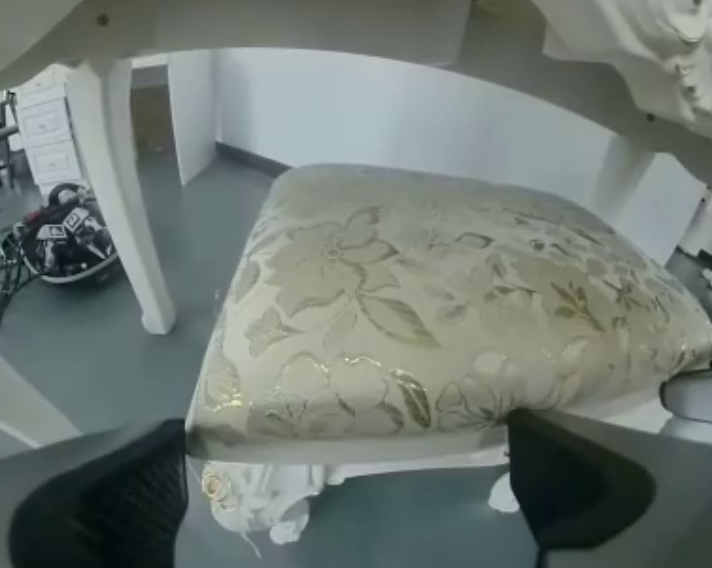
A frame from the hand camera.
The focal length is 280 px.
**Question:** Find the distance between the point at 372,140 and the camera.
**Answer:** 1.027 m

**Question:** Verify: the cushion at 439,299 has smaller depth from the camera than the point at 178,348.
**Answer:** yes

**Question:** depth of the point at 182,59
**Answer:** 1.027 m

**Question:** the point at 116,304 or the point at 418,444 nearer to camera
**Answer:** the point at 418,444

**Question:** Measured from the camera, is the point at 301,140 farther than the point at 342,404?
**Answer:** yes

**Question:** The point at 342,404 is how far from the cushion at 439,299?
**Answer:** 0.052 m

